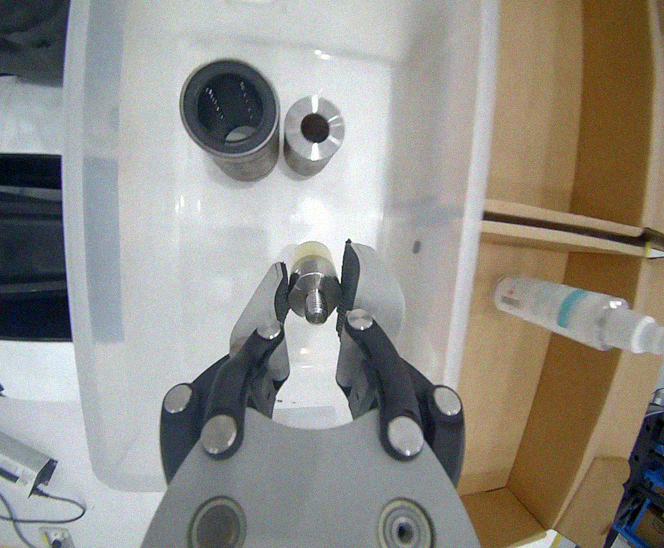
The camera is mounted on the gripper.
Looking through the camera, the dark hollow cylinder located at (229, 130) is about 18.7 centimetres away.
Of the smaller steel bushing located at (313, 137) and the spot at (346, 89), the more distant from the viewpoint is the spot at (346, 89).
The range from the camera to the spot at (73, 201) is 9.9 centimetres.
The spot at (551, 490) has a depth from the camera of 24.7 centimetres.
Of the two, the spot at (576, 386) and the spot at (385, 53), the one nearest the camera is the spot at (385, 53).
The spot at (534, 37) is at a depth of 21.6 centimetres.
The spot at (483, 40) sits 11.7 centimetres from the camera.
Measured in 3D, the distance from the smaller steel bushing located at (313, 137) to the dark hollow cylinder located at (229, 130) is 7.1 centimetres.
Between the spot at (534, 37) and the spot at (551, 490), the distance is 48.6 centimetres.
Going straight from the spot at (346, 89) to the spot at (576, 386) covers 37.6 centimetres.
